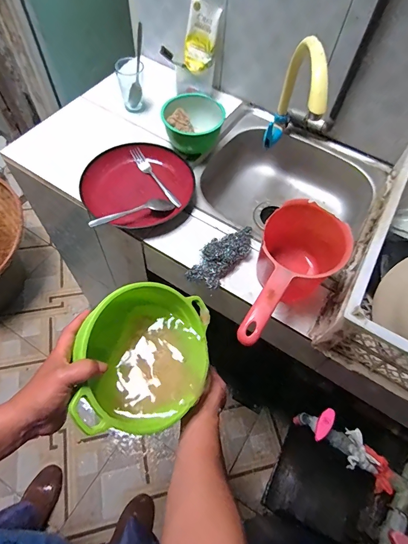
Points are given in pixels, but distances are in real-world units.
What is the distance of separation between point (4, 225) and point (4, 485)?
0.96 m

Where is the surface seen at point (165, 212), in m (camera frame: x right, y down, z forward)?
(-0.078, -0.121, 0.661)

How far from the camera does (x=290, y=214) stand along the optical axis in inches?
20.60

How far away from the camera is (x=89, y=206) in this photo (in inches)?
24.84

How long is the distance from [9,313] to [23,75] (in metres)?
1.02

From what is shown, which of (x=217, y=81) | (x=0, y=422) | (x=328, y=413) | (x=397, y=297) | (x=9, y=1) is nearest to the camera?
(x=0, y=422)

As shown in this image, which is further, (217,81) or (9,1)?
(9,1)

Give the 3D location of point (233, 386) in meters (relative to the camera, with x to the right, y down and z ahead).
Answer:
(0.125, 0.489, 1.401)

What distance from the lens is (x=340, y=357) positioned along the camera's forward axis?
0.53 metres

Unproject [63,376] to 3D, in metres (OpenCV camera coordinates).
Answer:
(-0.162, 0.121, 0.380)

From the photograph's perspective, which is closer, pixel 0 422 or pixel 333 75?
pixel 0 422

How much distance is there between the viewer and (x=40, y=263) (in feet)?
5.11

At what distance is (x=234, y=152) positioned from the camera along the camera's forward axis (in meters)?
0.87

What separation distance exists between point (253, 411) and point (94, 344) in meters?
1.01

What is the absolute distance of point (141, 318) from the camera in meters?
0.55

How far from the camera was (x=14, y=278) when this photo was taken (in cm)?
151.6

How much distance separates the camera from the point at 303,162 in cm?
105.4

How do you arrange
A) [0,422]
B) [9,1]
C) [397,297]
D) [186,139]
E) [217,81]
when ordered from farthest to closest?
[9,1] > [217,81] > [186,139] > [397,297] > [0,422]

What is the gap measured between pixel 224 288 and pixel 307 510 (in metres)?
0.71

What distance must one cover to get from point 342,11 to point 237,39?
0.760 feet

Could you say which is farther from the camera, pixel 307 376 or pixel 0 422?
pixel 307 376

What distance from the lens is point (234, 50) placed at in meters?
0.77

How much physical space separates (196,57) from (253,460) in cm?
131.0
